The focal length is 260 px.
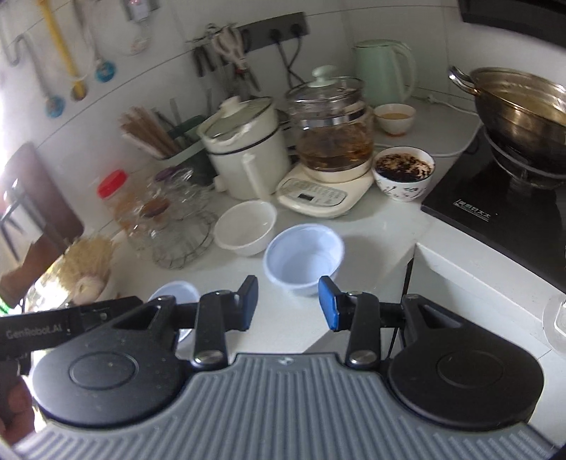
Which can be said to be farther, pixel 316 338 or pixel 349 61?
pixel 349 61

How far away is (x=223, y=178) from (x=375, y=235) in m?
0.352

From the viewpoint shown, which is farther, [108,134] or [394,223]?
[108,134]

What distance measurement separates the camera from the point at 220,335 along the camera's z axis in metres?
0.066

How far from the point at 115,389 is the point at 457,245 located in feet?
1.471

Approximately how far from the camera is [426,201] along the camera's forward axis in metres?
0.428

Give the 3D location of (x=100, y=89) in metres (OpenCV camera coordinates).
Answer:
(-0.462, -0.319, 0.467)

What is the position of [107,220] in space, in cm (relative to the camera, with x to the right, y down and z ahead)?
(-51.0, 0.7, 61.5)

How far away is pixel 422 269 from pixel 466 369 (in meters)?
0.411

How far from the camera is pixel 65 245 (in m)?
0.475

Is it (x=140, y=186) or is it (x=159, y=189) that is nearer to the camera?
(x=159, y=189)

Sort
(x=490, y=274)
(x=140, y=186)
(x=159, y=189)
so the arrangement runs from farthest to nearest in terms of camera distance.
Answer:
(x=140, y=186), (x=159, y=189), (x=490, y=274)

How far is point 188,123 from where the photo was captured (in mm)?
626

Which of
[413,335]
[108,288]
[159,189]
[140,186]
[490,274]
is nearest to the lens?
[413,335]

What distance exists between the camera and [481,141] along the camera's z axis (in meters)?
0.516

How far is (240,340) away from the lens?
34.4 centimetres

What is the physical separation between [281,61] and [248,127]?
436 mm

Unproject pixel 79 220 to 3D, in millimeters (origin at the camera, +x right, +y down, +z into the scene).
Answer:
(-533, 7, 513)

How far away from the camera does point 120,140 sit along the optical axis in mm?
557

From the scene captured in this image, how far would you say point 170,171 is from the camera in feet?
1.719

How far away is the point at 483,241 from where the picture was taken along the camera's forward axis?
34.2 centimetres

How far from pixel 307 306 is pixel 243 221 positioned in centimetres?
22.3

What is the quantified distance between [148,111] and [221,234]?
383 mm
